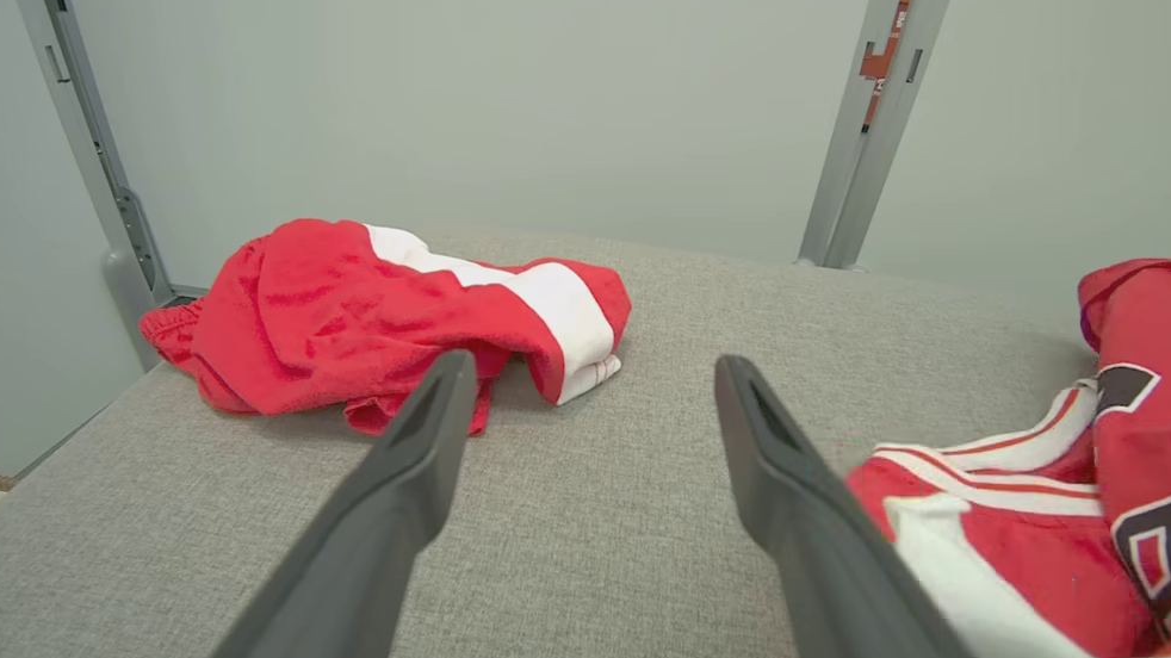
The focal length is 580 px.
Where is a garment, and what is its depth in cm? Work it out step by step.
Pixel: (323, 323)
Edge pixels: (195, 301), (618, 368)
Size in pixels = √((618 − 195)² + (368 − 301)²) = 428 px
True size ≈ 23.0 cm
Distance = focal length × true size / size in pixels = 580 × 23.0 / 428 = 31.2 cm
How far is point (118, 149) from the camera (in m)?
0.824
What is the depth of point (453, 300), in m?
0.279
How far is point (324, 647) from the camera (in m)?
0.061
